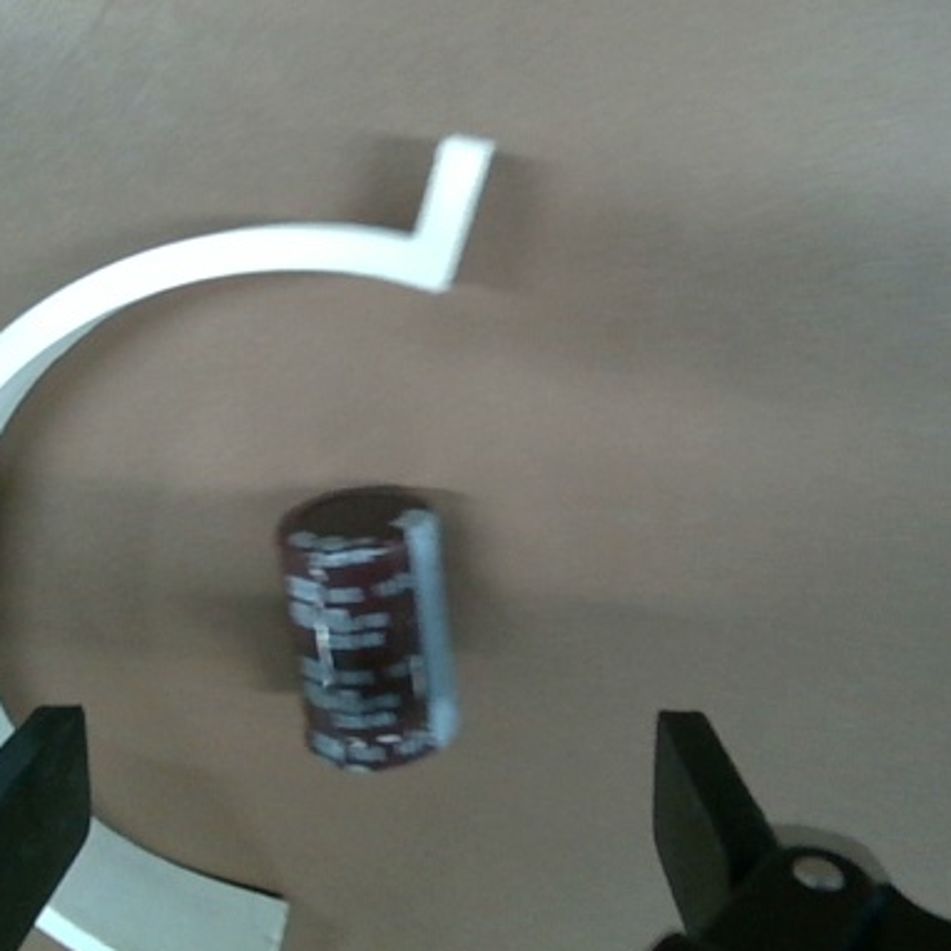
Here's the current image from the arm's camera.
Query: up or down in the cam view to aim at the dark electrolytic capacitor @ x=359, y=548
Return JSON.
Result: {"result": "up"}
